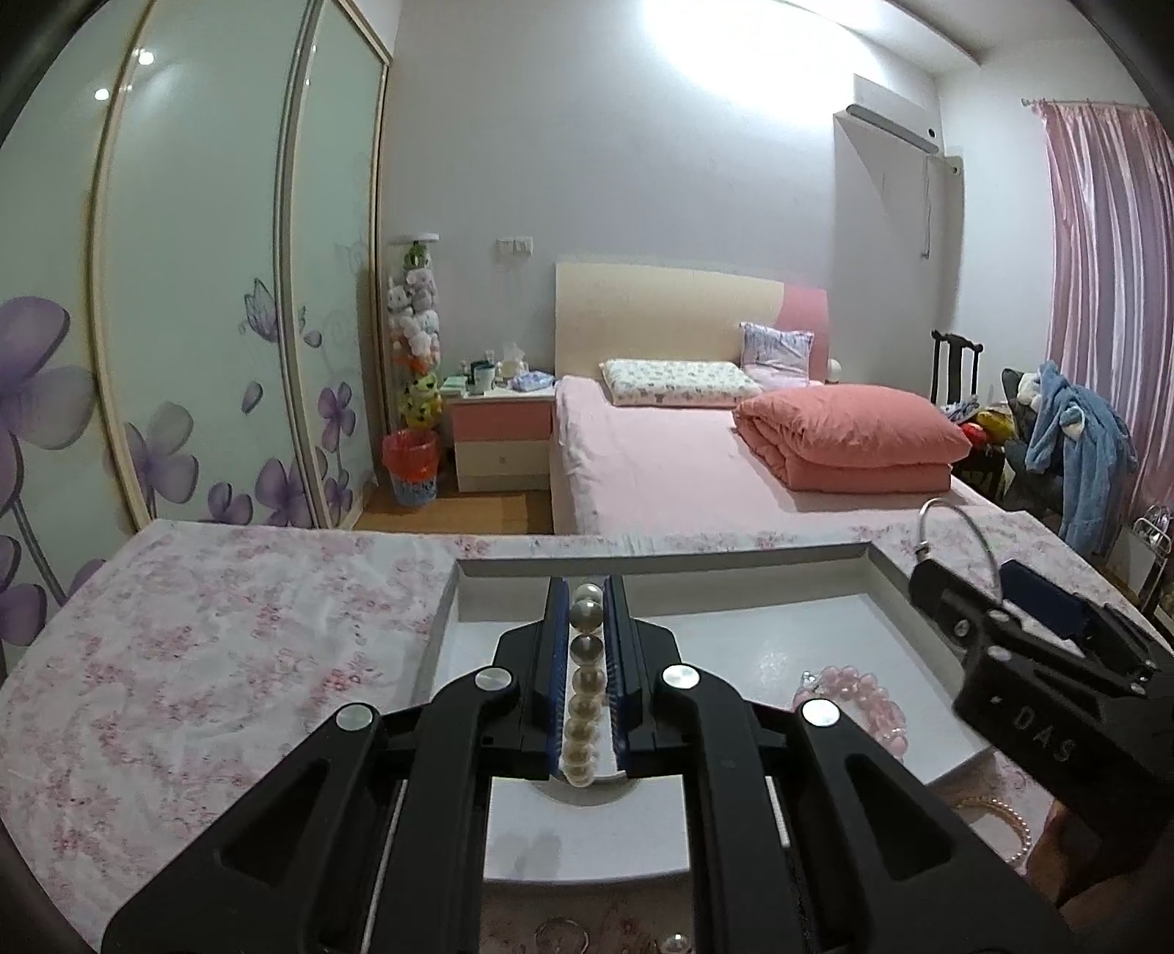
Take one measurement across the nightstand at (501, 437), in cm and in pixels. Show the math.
Physical size ≈ 45.3 cm
Edge pixels: (500, 388), (503, 490)
Size in the image = √((503 - 500)² + (490 - 388)²) = 102 px
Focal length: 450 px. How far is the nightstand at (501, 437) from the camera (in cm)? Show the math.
Distance from the camera = focal length · physical size / size in the image = 450 · 45.3 / 102 = 199.9 cm
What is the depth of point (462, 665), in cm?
24.0
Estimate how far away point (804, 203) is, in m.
1.898
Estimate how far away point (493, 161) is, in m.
1.717
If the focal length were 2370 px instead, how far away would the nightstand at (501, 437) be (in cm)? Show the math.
Distance from the camera = focal length · physical size / size in the image = 2370 · 45.3 / 102 = 1052.6 cm
